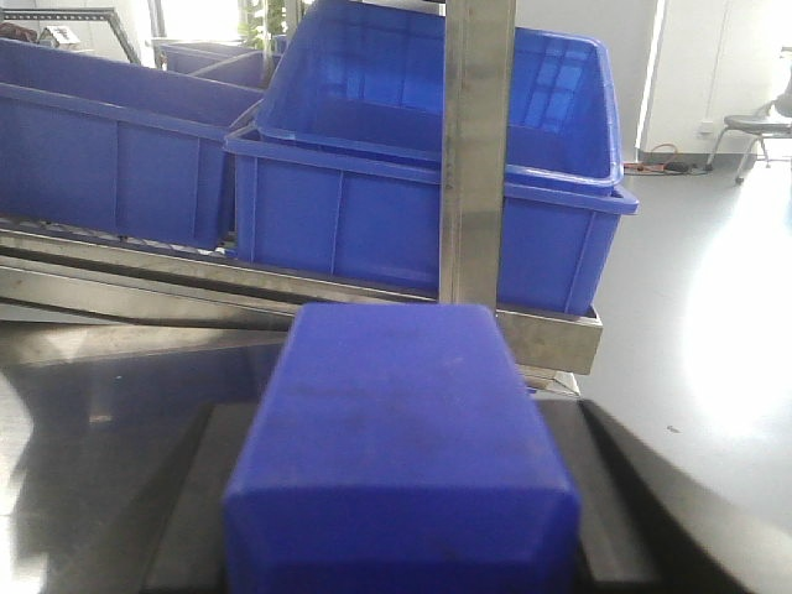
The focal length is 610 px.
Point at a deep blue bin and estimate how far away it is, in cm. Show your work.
Pixel: (400, 469)
Edge pixels: (244, 449), (555, 449)
Size in the image = 555 - 244 = 311 px
Real size ≈ 3.8 cm
Depth = focal length · real size / size in the image = 610 · 3.8 / 311 = 7.5 cm
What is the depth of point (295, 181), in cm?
71.3
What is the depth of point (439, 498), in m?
0.070
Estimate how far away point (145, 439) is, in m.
0.512
